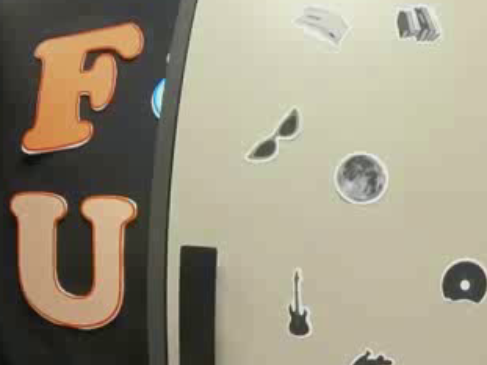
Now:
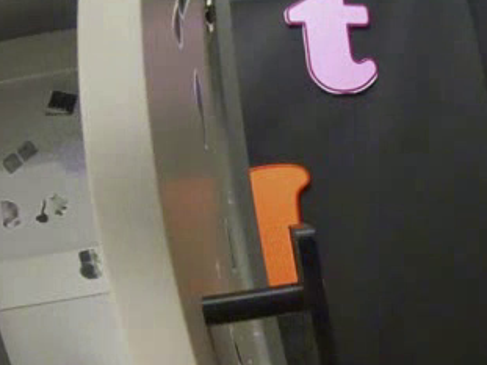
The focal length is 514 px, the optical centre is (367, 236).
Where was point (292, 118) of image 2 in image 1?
out of view
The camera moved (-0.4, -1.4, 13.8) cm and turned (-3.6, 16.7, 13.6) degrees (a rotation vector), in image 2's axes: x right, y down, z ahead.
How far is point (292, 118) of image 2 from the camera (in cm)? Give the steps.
Match in image 1: out of view, so can't triangulate
Depth by eye ≈ 83.6 cm
